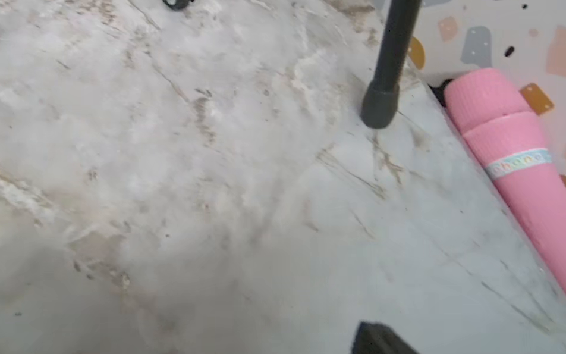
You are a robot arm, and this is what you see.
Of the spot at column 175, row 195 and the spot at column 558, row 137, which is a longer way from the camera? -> The spot at column 558, row 137
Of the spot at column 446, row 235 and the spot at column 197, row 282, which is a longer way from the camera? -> The spot at column 446, row 235
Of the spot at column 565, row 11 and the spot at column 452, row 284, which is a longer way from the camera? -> The spot at column 565, row 11
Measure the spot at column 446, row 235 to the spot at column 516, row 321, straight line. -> 4.2 cm
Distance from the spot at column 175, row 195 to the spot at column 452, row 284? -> 13.6 cm
